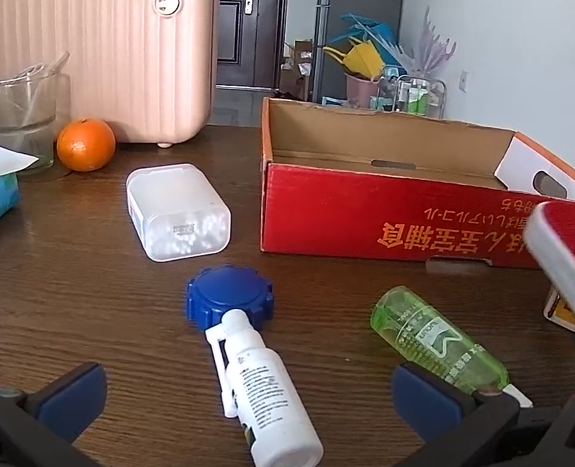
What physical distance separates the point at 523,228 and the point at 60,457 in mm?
353

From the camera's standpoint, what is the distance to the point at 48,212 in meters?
0.36

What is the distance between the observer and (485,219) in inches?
12.71

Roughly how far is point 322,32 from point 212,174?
105.79 inches

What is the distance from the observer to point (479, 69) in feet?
5.39

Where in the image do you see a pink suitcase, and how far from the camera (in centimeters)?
[97,42], 44.1 centimeters

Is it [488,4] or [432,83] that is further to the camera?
[432,83]

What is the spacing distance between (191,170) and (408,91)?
180.5 cm

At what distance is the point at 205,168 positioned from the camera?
0.47m

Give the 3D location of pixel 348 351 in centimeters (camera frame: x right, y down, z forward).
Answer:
(3.6, 6.7, 25.0)

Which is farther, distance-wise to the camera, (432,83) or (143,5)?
(432,83)

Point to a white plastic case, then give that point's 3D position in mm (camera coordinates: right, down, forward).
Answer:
(178,211), at (-75, -15, 304)

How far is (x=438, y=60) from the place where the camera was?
209.8 cm

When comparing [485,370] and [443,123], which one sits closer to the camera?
[485,370]

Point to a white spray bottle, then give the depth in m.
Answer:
(268, 402), 0.178 m

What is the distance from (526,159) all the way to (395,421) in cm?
41.4

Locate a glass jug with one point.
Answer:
(28,117)

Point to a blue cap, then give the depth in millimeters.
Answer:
(229,298), 253 millimeters

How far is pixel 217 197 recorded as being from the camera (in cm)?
32.8

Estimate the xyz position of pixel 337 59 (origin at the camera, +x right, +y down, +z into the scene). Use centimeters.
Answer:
(33.0, -109.6, 268.3)

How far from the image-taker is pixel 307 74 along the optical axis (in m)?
3.53

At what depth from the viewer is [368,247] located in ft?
1.09

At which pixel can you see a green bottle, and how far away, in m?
[440,339], 0.220 m
